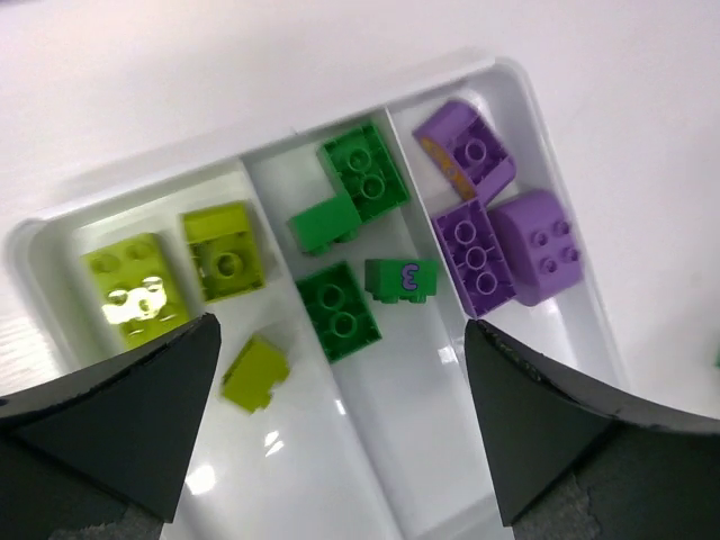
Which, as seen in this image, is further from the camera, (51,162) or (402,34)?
(402,34)

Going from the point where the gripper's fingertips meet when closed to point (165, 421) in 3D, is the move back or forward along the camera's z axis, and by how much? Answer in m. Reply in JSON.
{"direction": "back", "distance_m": 0.039}

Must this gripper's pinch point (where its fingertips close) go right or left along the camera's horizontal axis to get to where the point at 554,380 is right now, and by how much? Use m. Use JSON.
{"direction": "right", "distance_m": 0.046}

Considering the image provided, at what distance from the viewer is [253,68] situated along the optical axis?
0.24 m

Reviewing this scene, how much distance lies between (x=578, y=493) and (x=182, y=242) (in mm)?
213

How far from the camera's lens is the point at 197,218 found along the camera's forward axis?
0.707 feet

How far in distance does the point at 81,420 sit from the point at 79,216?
0.15 metres

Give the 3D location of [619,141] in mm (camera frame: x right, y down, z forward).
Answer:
(184, -93, 307)

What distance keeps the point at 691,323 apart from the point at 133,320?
379mm

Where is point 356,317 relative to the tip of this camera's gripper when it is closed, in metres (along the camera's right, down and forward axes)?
(0.005, 0.007, 0.088)

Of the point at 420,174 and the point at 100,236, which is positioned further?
the point at 420,174

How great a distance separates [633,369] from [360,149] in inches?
10.02

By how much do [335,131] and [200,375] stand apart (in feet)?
0.49

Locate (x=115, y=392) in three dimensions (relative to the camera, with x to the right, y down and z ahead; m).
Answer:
(-0.048, 0.024, 0.087)

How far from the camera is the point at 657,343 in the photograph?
1.053 feet

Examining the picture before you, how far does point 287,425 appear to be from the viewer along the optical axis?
0.821 feet

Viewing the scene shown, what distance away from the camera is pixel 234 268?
0.22 meters

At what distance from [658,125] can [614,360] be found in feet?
0.59

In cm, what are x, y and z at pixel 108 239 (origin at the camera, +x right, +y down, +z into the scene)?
(-12.8, -1.7, 22.4)

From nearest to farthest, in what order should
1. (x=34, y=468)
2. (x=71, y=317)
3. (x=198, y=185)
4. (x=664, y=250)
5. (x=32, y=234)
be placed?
(x=34, y=468)
(x=32, y=234)
(x=71, y=317)
(x=198, y=185)
(x=664, y=250)

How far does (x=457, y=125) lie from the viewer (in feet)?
0.81

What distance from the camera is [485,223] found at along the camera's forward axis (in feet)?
0.83

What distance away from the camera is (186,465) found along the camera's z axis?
0.12 metres

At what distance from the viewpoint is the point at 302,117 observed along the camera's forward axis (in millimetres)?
251

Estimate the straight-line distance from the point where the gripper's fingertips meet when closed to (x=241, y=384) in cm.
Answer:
8.9

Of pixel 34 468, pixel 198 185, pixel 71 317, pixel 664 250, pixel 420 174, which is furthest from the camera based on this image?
pixel 664 250

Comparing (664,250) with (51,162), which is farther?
(664,250)
